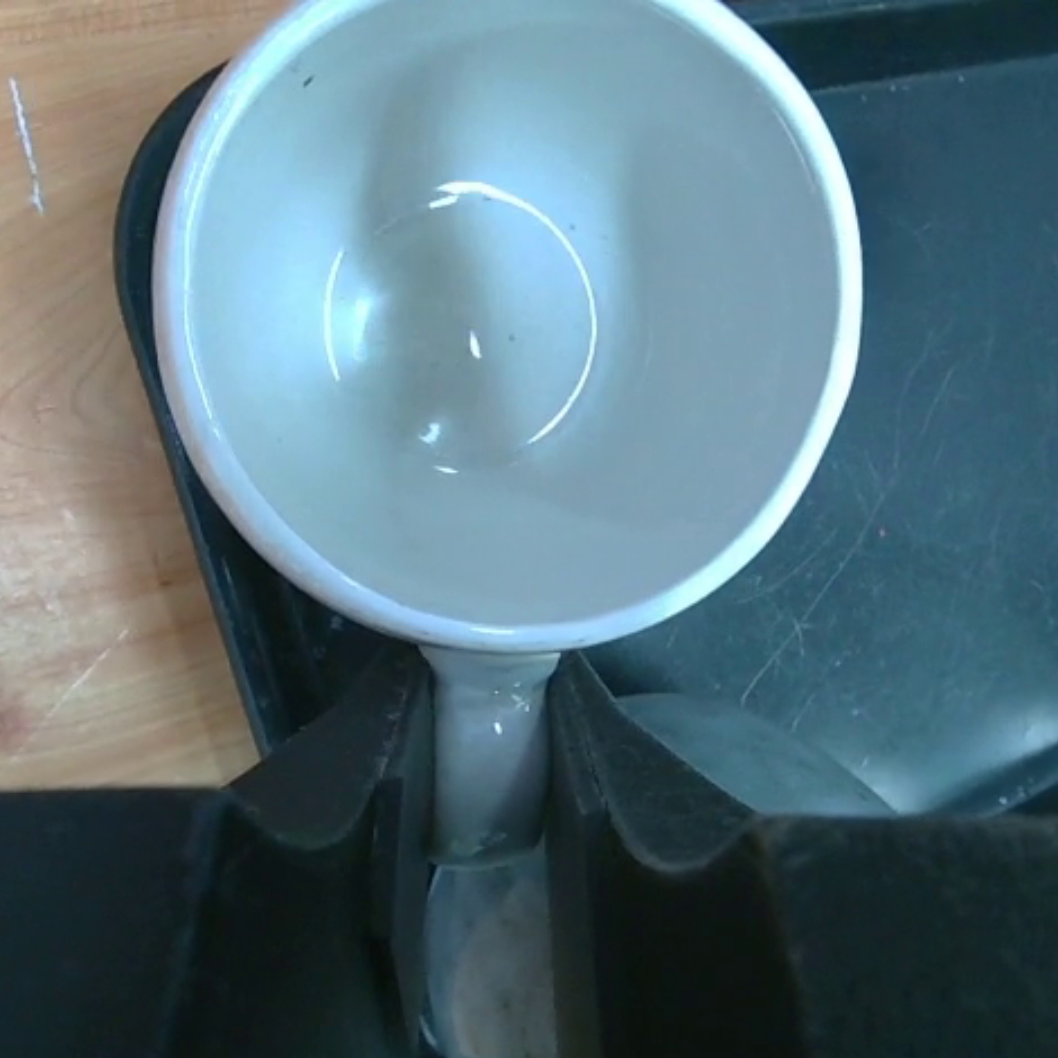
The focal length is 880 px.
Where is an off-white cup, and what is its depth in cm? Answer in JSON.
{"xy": [509, 264], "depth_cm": 14.8}
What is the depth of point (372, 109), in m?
0.112
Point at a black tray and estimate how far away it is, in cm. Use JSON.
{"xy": [969, 617], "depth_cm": 25.2}
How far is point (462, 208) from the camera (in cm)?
14.2
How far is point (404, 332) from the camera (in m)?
0.148
